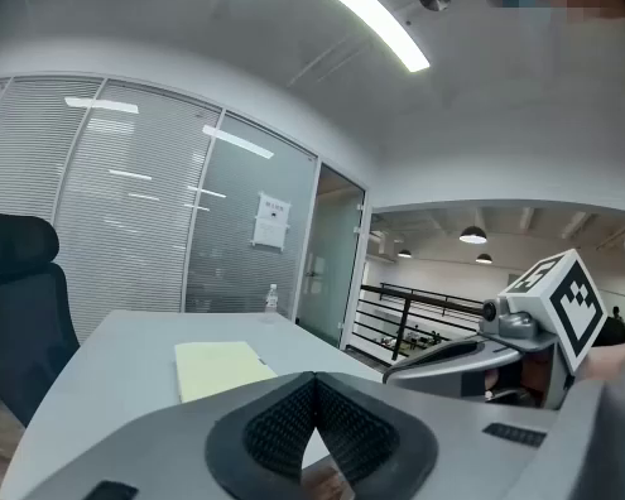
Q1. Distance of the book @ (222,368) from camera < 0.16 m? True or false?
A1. false

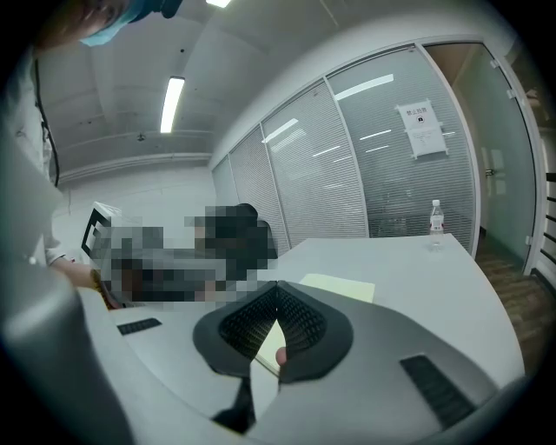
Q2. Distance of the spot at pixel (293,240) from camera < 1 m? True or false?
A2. false

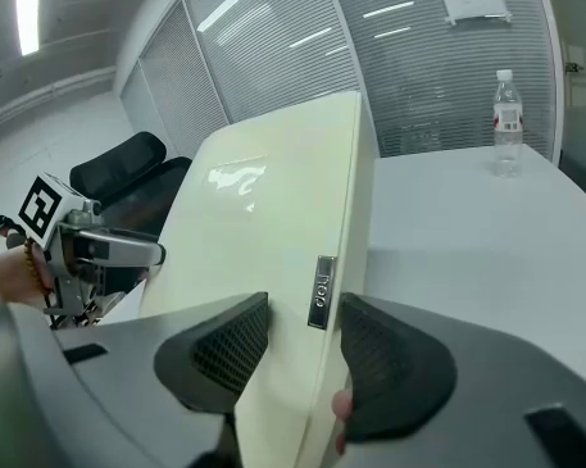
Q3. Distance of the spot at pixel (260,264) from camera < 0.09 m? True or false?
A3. false

